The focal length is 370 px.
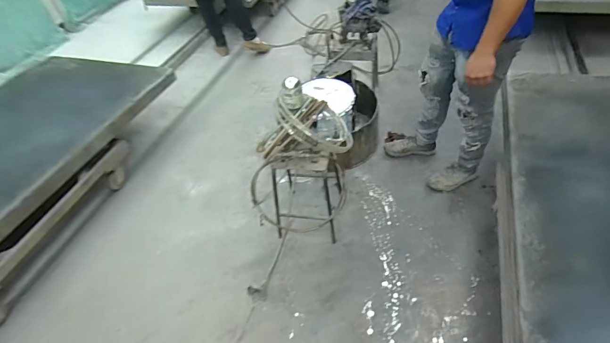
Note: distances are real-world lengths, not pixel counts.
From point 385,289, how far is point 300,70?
69.35 inches

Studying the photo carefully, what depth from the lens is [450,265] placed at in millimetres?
1577

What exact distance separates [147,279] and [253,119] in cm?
109.5

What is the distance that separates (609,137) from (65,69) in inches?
113.07

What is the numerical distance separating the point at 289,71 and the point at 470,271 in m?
1.850

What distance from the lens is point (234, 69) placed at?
283.3cm

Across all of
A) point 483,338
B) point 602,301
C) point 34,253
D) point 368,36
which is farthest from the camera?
point 368,36

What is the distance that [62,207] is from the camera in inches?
69.14

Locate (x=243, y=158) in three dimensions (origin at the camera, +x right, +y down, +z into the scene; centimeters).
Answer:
(-34.4, -7.3, 210.7)

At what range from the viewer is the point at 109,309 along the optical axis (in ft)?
5.169

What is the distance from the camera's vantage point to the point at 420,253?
1644 mm

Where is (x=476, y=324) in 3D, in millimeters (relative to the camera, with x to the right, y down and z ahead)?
(647, 579, 1412)

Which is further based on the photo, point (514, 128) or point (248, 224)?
point (248, 224)

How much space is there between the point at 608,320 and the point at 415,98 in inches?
59.81

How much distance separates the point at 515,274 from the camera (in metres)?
1.145

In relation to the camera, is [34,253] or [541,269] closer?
[541,269]

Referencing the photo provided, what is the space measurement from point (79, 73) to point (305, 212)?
1.565 m

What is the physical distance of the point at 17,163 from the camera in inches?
70.15

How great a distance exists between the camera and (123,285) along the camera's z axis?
1.651 metres

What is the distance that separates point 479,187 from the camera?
1902 mm

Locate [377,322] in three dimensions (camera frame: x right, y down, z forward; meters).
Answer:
(0.282, 0.584, 1.447)

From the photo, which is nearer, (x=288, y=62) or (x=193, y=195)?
(x=193, y=195)

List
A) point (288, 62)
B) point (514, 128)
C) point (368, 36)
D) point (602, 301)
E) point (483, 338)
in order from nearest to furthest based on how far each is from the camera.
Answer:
point (602, 301), point (483, 338), point (514, 128), point (368, 36), point (288, 62)
